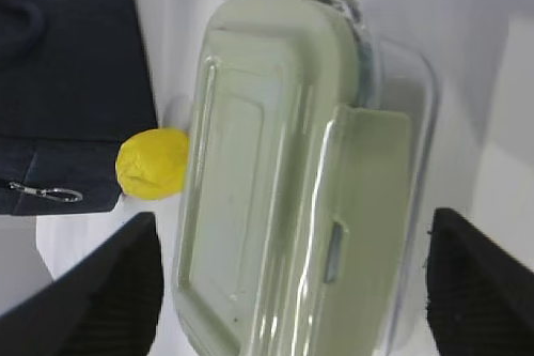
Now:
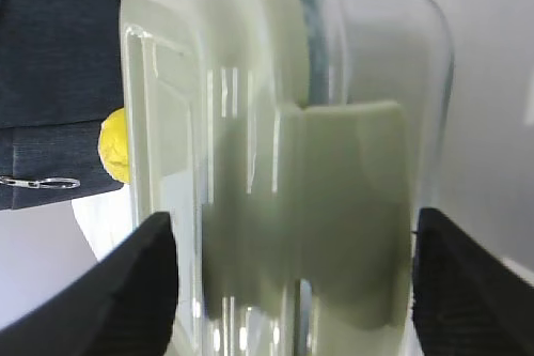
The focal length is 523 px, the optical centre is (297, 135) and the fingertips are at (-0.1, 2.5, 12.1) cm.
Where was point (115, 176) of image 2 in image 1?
[127, 191]
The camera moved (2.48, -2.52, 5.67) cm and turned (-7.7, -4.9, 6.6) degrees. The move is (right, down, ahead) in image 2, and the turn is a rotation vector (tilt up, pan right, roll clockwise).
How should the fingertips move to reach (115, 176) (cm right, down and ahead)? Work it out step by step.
Same point in image 1: (127, 191)
Lens distortion: small
With the camera's turn undone = (127, 191) rotated by (7.7, 4.9, -6.6) degrees = (180, 136)
Parallax in x = 180 - 115 = 65 px
Pixels from centre = 180 - 297 = -117 px
Depth = (focal length * move right - pixels from centre * move ahead) / parallax = (523 * 2.48 - (-117) * 5.67) / 65 = (1297.04 - (-663.39)) / 65 = 1960.43 / 65 = 30.2 cm
Right of the camera = (x - centre x) * depth / focal length = (115 - 297) * 30.2 / 523 = -10.5 cm
Down from the camera = (y - centre y) * depth / focal length = (176 - 135) * 30.2 / 523 = 2.4 cm
Offset = (right, down, depth) - fingertips = (-10.5, 2.4, 30.2) - (-0.1, 2.5, 12.1) = (-10.4, -0.1, 18.1) cm
If I closed now, would that point be between the fingertips? no
